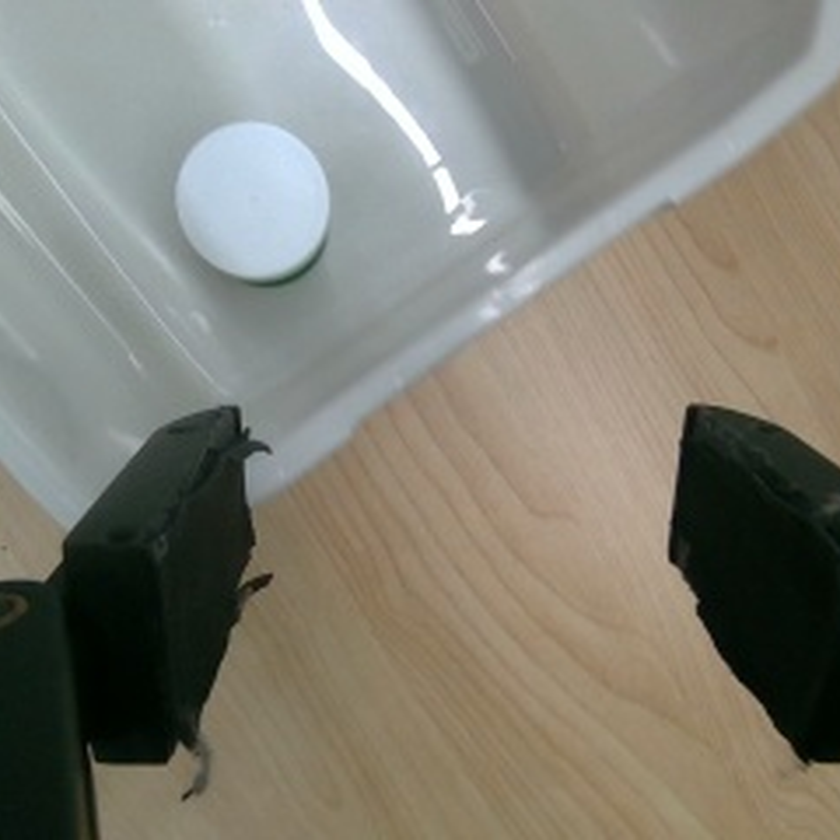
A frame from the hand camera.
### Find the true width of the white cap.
about 1.5in

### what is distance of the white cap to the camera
about 7.4in

